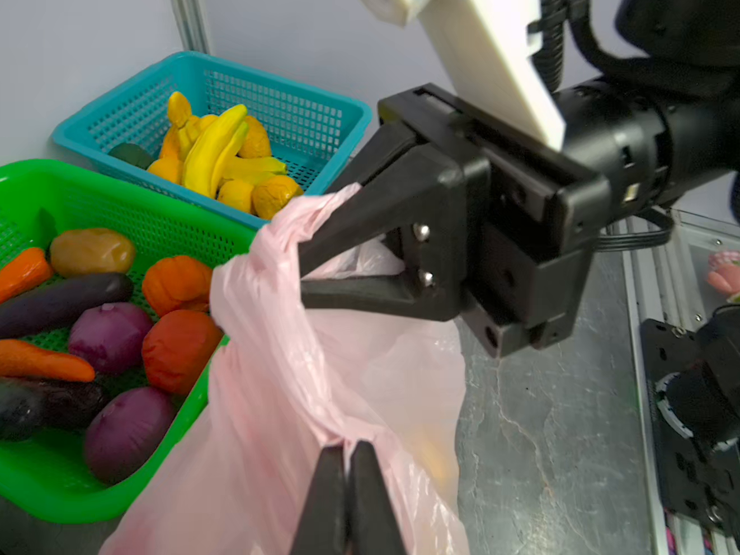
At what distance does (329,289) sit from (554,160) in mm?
83

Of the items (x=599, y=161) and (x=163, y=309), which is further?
(x=163, y=309)

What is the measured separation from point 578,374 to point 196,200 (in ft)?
1.49

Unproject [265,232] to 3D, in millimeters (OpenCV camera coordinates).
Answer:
(-36, -15, 125)

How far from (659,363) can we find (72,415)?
59.9cm

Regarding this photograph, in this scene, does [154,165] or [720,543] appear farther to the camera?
[154,165]

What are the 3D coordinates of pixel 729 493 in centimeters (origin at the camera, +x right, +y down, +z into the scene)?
(32.0, 18.0, 38.0)

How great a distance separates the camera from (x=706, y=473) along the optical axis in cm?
38.8

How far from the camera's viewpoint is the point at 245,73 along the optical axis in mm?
555

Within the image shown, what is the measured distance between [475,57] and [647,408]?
0.45 metres

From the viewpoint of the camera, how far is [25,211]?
1.388 feet

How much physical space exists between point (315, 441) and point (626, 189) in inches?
5.25

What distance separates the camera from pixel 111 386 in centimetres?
36.8

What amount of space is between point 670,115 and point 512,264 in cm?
7.9

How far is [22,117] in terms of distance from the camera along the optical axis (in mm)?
412

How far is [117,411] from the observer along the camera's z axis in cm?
30.3

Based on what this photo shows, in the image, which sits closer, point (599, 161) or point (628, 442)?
point (599, 161)

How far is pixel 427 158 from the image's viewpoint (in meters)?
0.12

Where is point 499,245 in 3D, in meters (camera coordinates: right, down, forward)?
(0.042, -0.010, 0.127)

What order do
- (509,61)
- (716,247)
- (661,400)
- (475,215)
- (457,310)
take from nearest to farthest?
(509,61) → (475,215) → (457,310) → (661,400) → (716,247)

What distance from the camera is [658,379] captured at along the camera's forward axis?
17.46 inches

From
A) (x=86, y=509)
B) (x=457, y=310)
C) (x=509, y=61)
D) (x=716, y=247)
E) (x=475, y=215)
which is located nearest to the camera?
(x=509, y=61)

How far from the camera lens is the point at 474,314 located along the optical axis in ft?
0.48
